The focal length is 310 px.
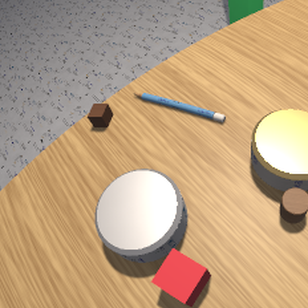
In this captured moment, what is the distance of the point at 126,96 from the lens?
16.03 inches

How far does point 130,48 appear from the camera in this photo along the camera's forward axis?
71.56 inches

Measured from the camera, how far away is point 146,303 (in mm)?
257

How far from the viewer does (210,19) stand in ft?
5.94

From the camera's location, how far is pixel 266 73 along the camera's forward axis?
1.216 ft

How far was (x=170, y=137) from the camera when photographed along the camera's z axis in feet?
1.15

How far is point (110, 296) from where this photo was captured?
10.61 inches

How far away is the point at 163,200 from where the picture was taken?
0.27 metres

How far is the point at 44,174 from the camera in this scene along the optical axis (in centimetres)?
37.6
